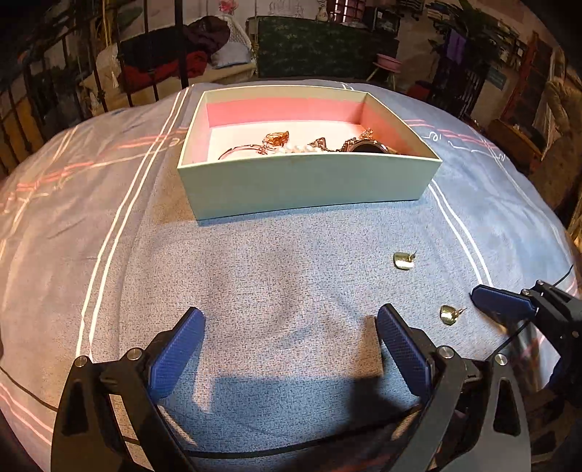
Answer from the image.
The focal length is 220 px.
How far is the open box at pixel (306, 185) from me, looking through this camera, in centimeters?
About 14.9 cm.
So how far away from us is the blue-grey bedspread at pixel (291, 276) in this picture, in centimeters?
About 13.3 cm.
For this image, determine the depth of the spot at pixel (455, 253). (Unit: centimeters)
About 15.3 cm.
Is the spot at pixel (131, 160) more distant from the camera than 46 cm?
No.
